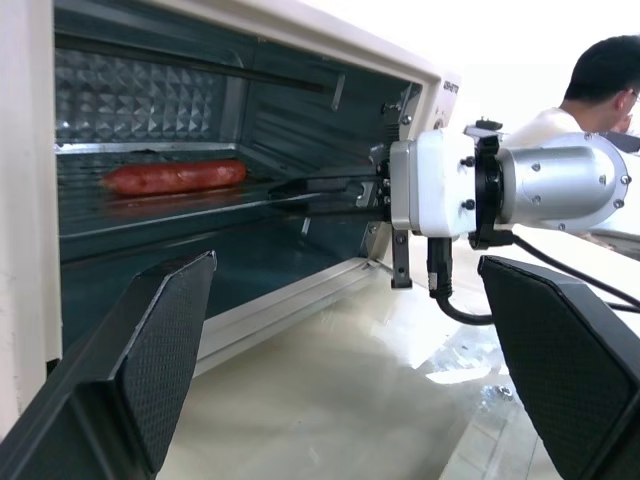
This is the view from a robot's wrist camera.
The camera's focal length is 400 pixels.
What's the camera depth reading for pixel [592, 159]? Reply in plain English. Its depth is about 209 mm.
Say the depth of pixel [157, 380]. Reply in plain English. That's 68 mm.
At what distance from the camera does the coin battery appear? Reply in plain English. There isn't a coin battery in this view.
